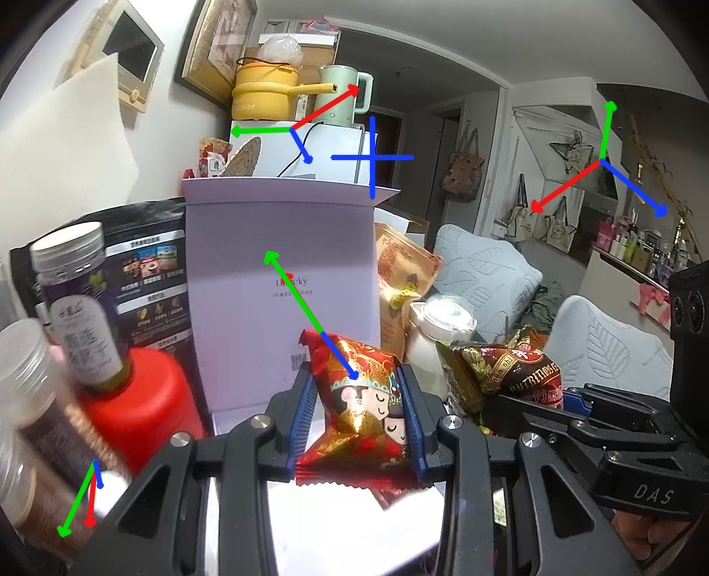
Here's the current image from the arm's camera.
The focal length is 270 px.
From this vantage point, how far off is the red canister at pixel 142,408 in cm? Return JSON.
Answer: {"estimate_cm": 14.0}
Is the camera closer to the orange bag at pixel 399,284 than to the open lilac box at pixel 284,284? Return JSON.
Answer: {"estimate": false}
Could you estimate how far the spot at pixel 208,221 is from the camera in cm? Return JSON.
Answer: {"estimate_cm": 23.9}
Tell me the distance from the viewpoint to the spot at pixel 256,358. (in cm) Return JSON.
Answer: {"estimate_cm": 27.3}
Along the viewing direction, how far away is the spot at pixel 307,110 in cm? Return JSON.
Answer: {"estimate_cm": 87.7}
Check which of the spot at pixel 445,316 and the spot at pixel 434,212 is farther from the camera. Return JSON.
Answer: {"estimate": "spot at pixel 434,212"}
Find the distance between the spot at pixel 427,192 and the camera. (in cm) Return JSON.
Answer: {"estimate_cm": 297.4}
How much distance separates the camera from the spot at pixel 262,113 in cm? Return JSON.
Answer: {"estimate_cm": 69.1}
